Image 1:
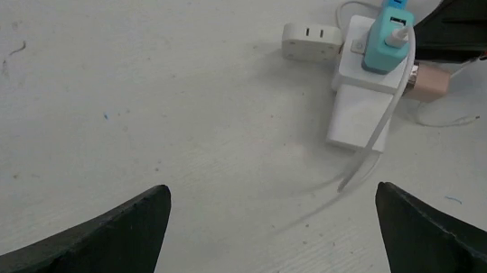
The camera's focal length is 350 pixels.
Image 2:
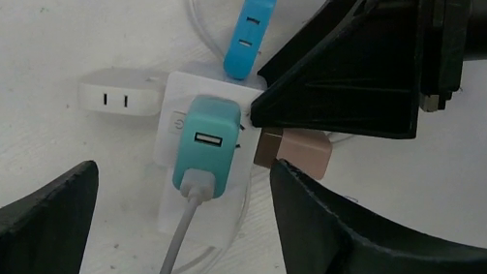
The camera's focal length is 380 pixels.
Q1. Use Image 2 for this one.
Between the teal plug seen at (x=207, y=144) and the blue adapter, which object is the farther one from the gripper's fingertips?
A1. the blue adapter

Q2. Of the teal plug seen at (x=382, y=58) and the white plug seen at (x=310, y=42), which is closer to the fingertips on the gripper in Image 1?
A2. the teal plug

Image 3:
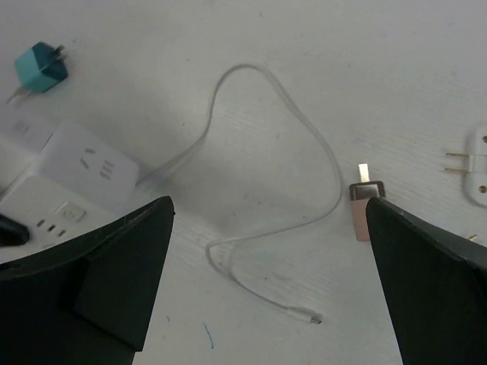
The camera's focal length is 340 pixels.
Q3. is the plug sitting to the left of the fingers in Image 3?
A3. yes

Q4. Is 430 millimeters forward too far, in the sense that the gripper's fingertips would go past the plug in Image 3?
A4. yes

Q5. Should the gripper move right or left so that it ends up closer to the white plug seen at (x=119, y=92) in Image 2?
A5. left

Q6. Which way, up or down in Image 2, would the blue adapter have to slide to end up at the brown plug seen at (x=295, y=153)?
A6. down

